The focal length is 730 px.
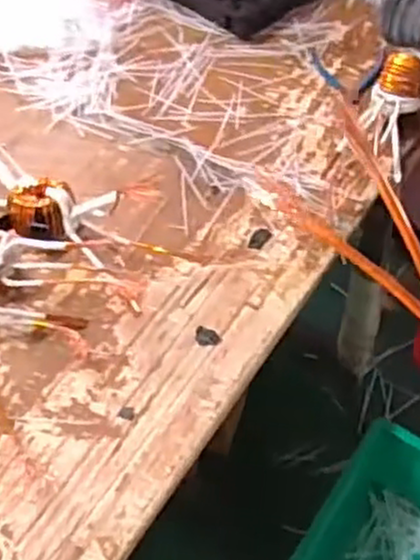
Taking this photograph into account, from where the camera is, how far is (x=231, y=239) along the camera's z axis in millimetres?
952

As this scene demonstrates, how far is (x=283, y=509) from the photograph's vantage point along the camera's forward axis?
5.010 ft

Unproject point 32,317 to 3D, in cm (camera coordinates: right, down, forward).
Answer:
(-22.1, 4.5, 92.4)

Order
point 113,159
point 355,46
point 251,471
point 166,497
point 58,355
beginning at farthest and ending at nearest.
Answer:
point 251,471, point 355,46, point 113,159, point 58,355, point 166,497

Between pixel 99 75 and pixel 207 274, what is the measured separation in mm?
432

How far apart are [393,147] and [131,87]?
42.2 centimetres

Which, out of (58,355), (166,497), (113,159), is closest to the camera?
(166,497)

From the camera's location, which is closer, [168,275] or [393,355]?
[168,275]

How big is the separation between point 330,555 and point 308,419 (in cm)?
37.2

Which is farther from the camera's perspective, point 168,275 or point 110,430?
point 168,275

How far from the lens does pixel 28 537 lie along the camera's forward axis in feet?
2.519

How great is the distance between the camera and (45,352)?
88.6 centimetres

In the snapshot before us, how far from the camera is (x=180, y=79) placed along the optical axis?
114.1 centimetres

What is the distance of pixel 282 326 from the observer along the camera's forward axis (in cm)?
87.8

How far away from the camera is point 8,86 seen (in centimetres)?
115.9

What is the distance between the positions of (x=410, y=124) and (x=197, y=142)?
30.9 cm

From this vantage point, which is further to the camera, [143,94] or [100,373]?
[143,94]

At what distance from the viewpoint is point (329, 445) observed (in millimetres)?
1475

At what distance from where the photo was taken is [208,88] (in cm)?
112.4

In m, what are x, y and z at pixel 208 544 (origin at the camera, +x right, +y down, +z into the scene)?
(-0.001, 0.541, 1.560)

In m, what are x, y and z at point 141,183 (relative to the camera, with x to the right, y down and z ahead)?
(-0.097, -0.138, 1.021)

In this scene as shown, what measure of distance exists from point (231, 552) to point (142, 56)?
3.295 ft

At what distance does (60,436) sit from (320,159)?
20.16 inches
